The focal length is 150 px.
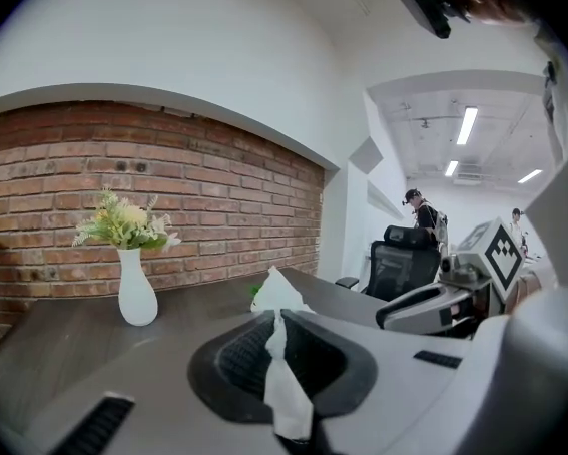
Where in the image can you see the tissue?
[285, 384]

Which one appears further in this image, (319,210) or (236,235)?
(319,210)

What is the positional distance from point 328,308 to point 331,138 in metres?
0.97

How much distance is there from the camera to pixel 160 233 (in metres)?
0.32

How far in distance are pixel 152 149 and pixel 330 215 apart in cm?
104.5

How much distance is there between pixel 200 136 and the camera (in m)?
0.51

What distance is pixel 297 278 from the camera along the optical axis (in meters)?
0.71

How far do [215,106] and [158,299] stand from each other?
26.94 inches

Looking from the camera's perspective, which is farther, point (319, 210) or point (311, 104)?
point (319, 210)

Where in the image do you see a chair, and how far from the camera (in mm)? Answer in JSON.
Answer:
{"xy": [404, 260], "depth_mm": 937}

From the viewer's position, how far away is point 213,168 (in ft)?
1.85

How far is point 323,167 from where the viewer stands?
1.01m

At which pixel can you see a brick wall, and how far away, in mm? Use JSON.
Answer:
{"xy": [154, 172], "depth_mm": 411}

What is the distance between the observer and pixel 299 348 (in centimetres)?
7.9

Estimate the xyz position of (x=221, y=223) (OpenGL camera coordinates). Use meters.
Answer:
(-0.259, 0.017, -0.604)

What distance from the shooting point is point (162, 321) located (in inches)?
11.29

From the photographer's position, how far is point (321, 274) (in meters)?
1.10

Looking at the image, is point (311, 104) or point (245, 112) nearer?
point (245, 112)

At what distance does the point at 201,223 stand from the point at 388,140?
10.514 feet

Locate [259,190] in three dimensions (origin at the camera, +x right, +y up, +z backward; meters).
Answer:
(-0.116, 0.180, -0.726)
